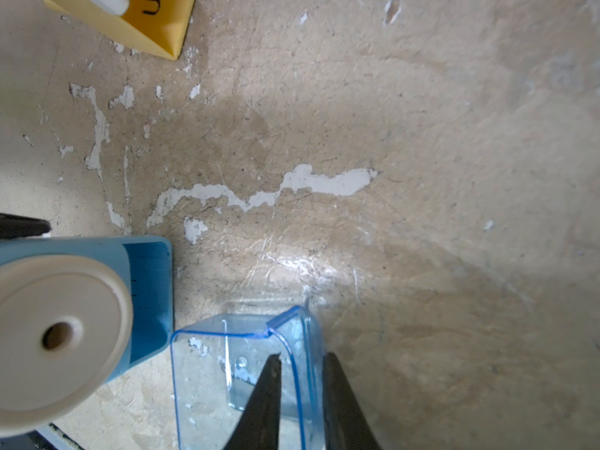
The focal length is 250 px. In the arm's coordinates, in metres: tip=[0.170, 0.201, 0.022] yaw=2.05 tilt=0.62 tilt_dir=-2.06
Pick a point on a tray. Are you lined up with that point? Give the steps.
Tray: at (214, 389)
Going straight down, the gripper lands at: (313, 351)
Offset right in the picture ≈ -0.055 m
Offset up in the picture ≈ -0.029 m
Picture right, in the arm's axes = (cos(yaw), sin(yaw)) = (cos(2.05), sin(2.05)) = (-0.461, 0.887)
Picture up, in the arm's axes = (-sin(yaw), cos(yaw)) = (-0.887, -0.461)
Move = offset right × picture right + offset up × picture up = -0.055 × (-0.461, 0.887) + (-0.029) × (-0.887, -0.461) = (0.051, -0.035) m
Goal = tip + move = (0.170, 0.201) + (0.051, -0.035) = (0.221, 0.166) m
Length of the move = √(0.051² + (-0.035)²) = 0.062 m
Lined up (within 0.02 m)? 0.062 ≥ 0.02, so no
